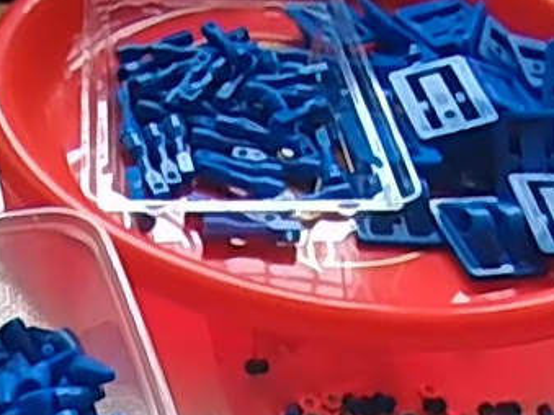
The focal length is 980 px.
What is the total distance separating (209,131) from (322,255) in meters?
0.079

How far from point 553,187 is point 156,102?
0.171 m

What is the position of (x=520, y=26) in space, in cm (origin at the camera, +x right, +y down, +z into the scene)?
(12.7, -9.5, 51.9)

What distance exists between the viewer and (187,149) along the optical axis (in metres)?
0.409

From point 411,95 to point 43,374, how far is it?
8.43 inches

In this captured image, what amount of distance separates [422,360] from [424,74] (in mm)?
152

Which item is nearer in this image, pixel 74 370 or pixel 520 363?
pixel 74 370

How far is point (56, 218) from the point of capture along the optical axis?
322 mm

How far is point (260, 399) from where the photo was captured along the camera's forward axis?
32.1 centimetres

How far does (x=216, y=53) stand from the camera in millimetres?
455

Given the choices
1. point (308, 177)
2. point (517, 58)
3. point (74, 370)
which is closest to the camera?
point (74, 370)

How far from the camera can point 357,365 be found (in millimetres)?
338

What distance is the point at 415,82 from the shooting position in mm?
438

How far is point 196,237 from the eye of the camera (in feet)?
1.227

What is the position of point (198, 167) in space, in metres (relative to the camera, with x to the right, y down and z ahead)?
(-0.032, -0.017, 0.402)

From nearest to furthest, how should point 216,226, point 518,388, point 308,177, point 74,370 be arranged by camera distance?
point 74,370 < point 518,388 < point 216,226 < point 308,177

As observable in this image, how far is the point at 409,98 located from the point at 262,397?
0.168 metres

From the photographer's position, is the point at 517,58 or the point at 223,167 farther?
the point at 517,58

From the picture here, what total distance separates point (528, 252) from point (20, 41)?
0.741 ft

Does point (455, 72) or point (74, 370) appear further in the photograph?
point (455, 72)

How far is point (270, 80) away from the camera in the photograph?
0.446 meters

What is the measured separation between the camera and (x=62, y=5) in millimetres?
437

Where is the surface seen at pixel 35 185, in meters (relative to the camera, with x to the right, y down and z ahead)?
(-0.086, -0.008, 0.343)
